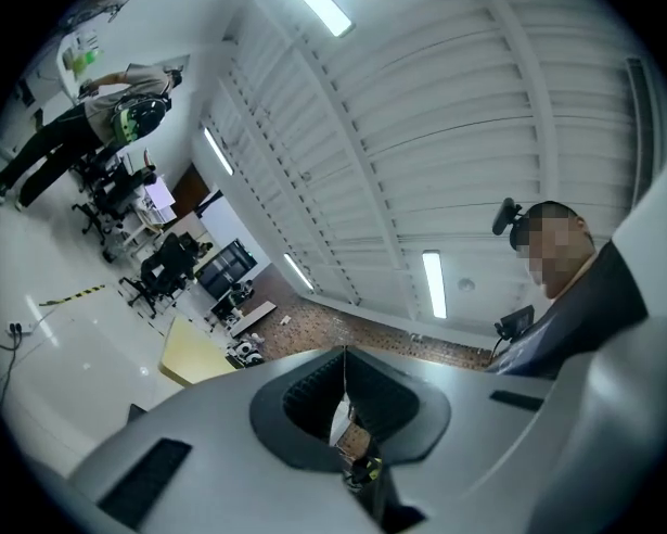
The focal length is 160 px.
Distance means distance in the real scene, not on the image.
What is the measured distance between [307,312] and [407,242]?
360.0 centimetres

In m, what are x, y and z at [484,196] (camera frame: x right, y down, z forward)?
(1.461, -0.686, 1.167)

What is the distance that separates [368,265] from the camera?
3001 millimetres

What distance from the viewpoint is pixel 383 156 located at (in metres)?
1.554

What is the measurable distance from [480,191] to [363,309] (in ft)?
10.620

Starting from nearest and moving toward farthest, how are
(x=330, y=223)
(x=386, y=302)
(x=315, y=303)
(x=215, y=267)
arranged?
(x=330, y=223), (x=386, y=302), (x=315, y=303), (x=215, y=267)

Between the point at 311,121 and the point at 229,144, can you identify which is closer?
the point at 311,121

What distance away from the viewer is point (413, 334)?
2702mm

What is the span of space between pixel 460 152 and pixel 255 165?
11.630 feet

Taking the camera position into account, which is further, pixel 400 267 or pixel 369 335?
pixel 369 335

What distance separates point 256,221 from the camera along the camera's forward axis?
4.339 m

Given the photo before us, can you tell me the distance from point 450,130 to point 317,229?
259.0 cm

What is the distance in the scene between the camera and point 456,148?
3.501ft

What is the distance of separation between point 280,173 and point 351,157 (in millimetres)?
1559

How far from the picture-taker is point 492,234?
1.316m

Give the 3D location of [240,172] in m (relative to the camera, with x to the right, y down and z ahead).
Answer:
(-2.337, -2.344, 3.463)

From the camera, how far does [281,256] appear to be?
486.2 cm

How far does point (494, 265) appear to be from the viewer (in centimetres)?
149.0

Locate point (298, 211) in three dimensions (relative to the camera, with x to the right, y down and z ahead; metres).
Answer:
(-0.639, -1.021, 2.890)

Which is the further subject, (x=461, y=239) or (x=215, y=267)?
(x=215, y=267)

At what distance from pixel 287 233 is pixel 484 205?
12.896 feet

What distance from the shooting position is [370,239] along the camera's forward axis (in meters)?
2.522

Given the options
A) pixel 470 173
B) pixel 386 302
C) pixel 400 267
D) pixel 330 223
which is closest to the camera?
pixel 470 173
